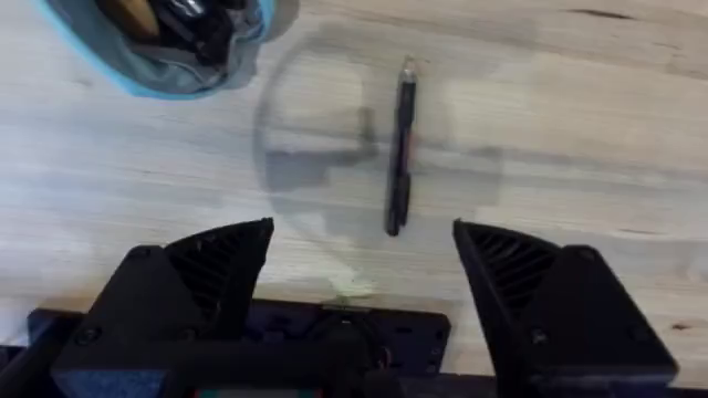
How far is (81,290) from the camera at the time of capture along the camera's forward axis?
34.7cm

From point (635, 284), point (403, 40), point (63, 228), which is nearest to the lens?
point (403, 40)

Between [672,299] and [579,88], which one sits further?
[672,299]

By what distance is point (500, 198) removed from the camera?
1.160ft

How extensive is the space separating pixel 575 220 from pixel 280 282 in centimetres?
27.2

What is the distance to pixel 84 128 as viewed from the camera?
304mm

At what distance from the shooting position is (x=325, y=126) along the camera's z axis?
0.32m

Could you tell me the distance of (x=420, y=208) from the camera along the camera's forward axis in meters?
0.35

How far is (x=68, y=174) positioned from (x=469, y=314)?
1.202 feet

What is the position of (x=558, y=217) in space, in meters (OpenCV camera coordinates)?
(0.179, 0.022, 0.364)

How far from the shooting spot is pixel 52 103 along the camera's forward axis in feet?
0.97

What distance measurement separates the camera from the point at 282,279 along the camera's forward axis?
1.183 ft

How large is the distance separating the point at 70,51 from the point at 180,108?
0.269 feet

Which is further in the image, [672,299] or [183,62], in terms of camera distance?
[672,299]

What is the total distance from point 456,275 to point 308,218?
0.15 meters

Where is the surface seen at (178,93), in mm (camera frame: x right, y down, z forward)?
(-102, -57, 229)

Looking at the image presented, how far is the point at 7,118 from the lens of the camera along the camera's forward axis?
0.976 feet

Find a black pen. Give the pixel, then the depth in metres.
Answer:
(401,157), 0.326 metres
